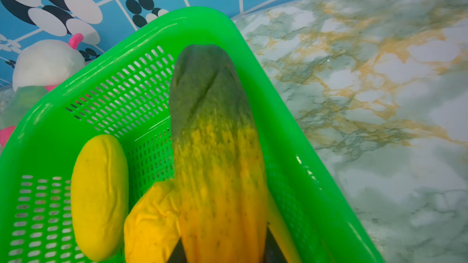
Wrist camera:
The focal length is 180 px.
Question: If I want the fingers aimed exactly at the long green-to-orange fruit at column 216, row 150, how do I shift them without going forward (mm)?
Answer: left 1 mm / up 50 mm

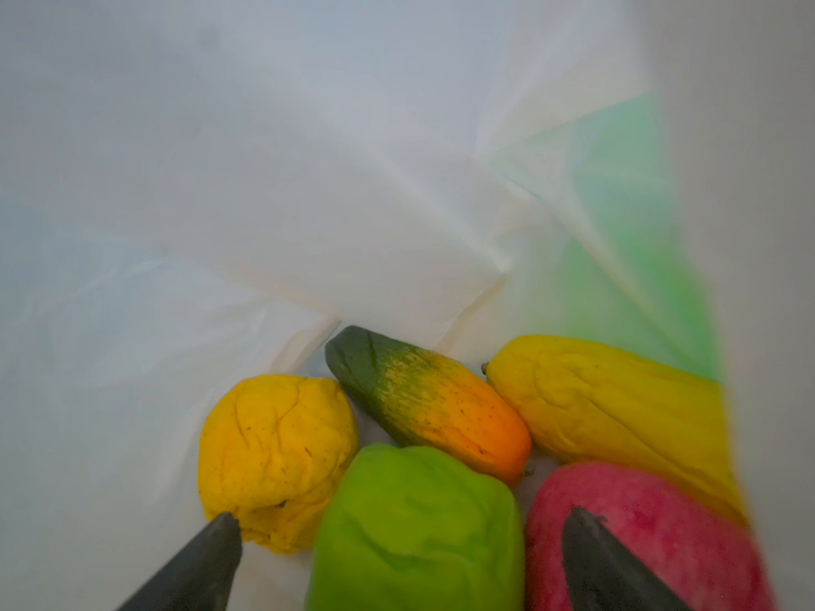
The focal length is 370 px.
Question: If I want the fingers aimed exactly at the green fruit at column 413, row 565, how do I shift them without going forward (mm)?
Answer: right 5 mm / down 18 mm

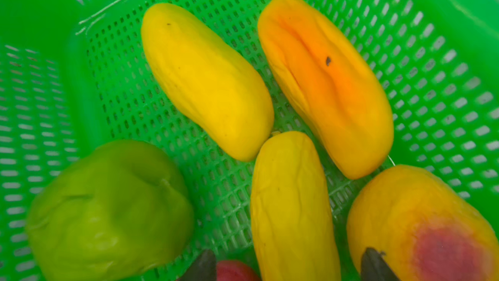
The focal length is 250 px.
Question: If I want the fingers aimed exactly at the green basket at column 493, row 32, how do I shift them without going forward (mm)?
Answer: right 81 mm / up 70 mm

